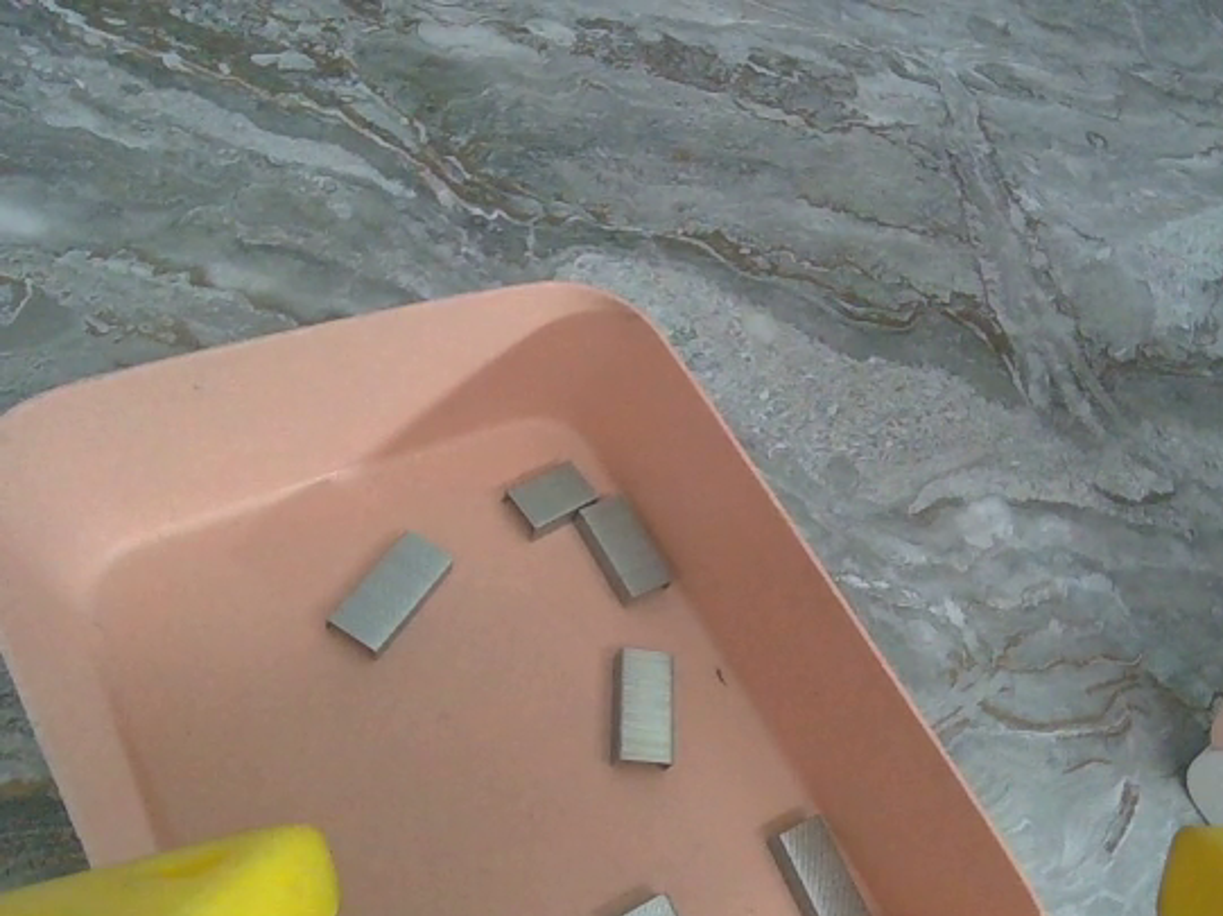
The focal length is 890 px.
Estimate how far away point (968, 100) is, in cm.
39.7
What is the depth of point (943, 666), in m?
0.244
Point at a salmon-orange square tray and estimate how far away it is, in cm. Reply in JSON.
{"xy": [749, 543], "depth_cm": 19.8}
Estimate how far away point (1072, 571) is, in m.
0.280
